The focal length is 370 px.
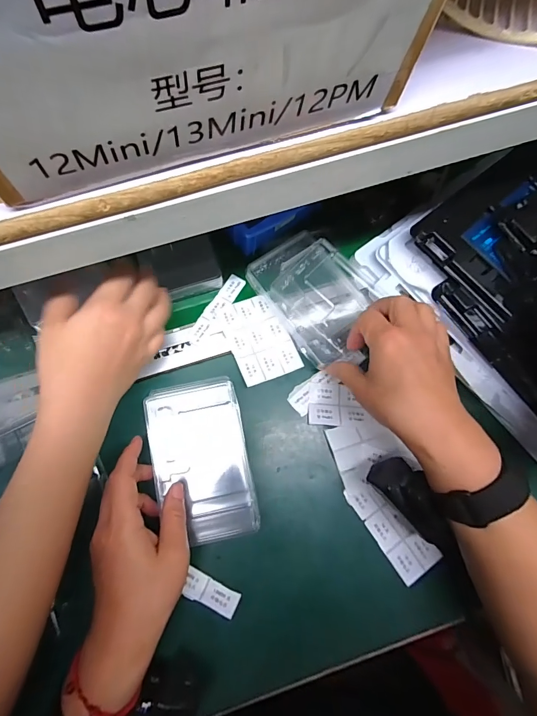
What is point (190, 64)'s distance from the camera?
0.14m

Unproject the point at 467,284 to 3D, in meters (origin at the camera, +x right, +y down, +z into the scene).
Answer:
(0.189, -0.073, 0.381)

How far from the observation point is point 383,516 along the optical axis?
0.39 metres

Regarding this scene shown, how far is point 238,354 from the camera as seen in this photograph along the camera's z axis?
1.304 feet

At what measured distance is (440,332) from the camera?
342 mm

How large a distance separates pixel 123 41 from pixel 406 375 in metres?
0.27

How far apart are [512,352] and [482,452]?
0.13m

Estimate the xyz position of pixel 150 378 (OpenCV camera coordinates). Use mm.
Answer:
(-128, 21, 389)

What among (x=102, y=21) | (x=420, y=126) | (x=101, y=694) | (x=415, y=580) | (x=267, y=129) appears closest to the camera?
(x=102, y=21)

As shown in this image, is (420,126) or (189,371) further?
(189,371)

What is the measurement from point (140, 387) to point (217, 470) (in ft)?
0.40

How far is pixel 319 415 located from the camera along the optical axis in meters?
0.40

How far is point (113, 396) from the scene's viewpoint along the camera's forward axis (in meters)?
0.28

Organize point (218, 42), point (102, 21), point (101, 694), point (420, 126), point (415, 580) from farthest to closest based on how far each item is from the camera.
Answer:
1. point (415, 580)
2. point (101, 694)
3. point (420, 126)
4. point (218, 42)
5. point (102, 21)

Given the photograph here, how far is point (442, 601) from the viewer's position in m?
0.37

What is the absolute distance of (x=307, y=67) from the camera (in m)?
0.16

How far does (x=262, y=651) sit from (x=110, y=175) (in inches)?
15.38

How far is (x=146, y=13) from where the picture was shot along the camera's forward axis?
4.50 inches

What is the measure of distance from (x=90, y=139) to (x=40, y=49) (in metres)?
0.04

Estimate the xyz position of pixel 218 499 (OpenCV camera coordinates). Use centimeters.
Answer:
(-5.5, 14.7, 40.0)

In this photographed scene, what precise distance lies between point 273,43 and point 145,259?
297 millimetres

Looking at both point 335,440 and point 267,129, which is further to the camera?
point 335,440
